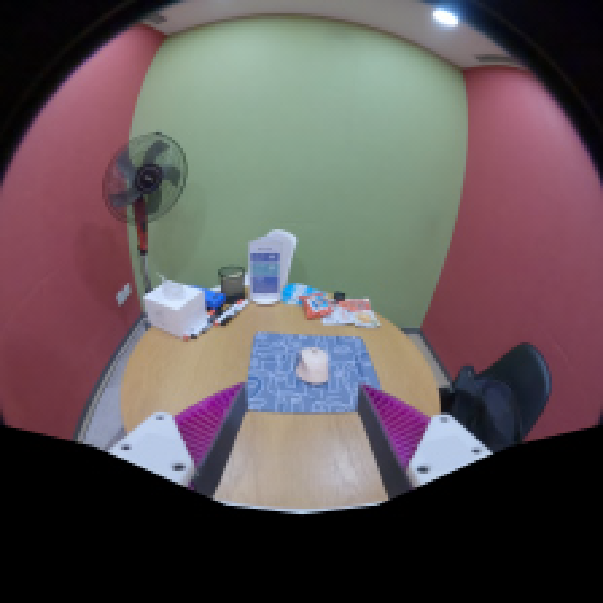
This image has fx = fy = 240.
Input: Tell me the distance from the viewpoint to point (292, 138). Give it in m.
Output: 1.140
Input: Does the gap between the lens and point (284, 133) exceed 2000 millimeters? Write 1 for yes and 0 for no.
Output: 0
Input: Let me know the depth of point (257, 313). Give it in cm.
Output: 71.1
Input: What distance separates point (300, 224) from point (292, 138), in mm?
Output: 555
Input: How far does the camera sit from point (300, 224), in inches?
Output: 56.3
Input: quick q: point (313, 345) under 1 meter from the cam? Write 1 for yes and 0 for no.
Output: 1
